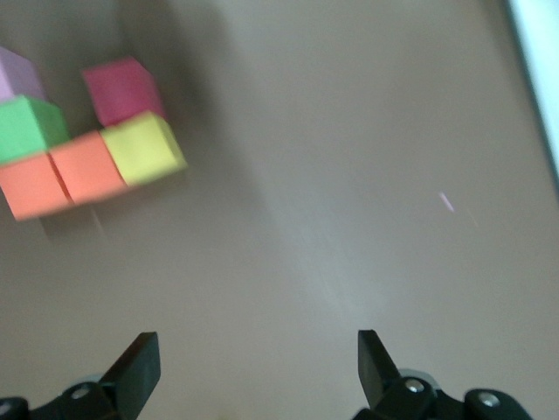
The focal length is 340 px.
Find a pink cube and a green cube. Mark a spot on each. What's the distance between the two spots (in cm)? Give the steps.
Pink cube: at (123, 87), depth ≈ 37.2 cm
Green cube: at (31, 122), depth ≈ 36.7 cm
Gap across the image ≈ 10.6 cm
Depth gap = 37.2 - 36.7 = 0.5 cm
Straight-line distance = sqrt(gap across the image^2 + depth gap^2) = sqrt(10.6^2 + 0.5^2) = 10.6 cm
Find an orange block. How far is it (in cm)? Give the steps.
Pixel: (84, 162)
Edges: (63, 181), (111, 158)
Apparent size = sqrt((111 - 63)^2 + (181 - 158)^2) = 53 px
Physical size ≈ 5.8 cm
Distance = focal length * physical size / apparent size = 340 * 5.8 / 53 = 37.2 cm
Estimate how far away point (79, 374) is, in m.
0.461
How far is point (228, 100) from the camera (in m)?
0.438
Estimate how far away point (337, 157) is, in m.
0.456
